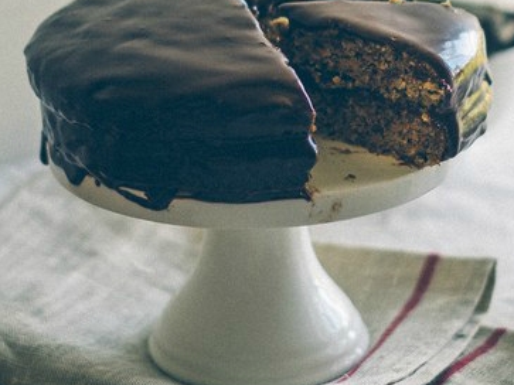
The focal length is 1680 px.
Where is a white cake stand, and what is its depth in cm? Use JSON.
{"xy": [268, 276], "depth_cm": 73.9}
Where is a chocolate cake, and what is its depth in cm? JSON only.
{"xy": [251, 78], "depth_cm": 68.5}
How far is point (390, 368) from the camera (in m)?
0.73
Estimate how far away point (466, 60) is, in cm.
72.3
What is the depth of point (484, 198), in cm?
94.0
